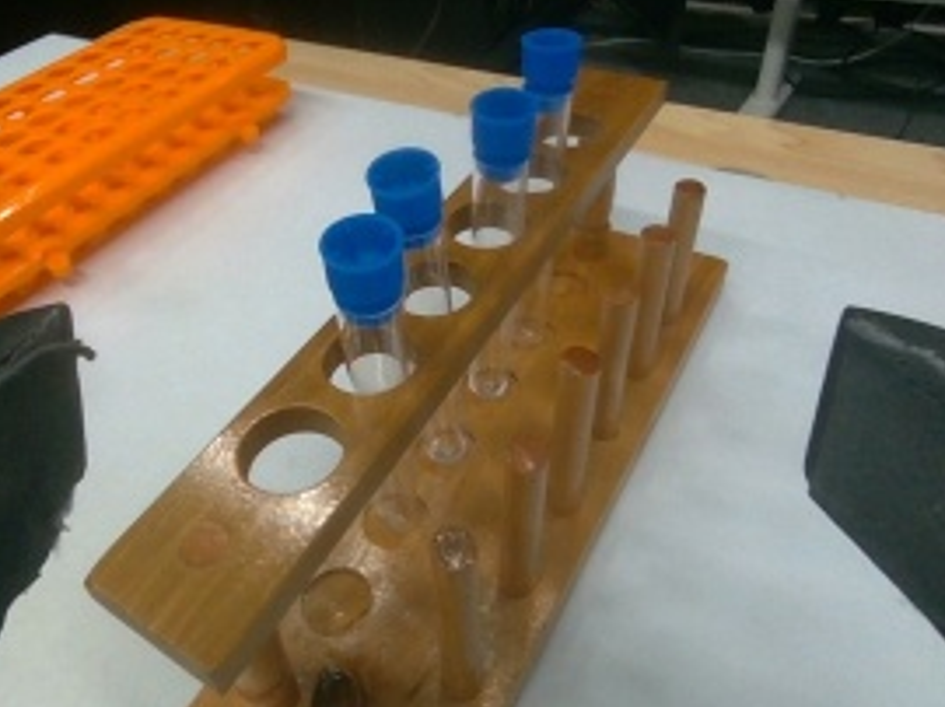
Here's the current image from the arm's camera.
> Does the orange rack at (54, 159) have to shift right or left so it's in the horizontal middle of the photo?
Right
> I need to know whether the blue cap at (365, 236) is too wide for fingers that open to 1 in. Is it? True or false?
False
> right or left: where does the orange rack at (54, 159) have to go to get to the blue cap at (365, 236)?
Right
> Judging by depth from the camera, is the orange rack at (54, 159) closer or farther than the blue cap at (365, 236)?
Farther
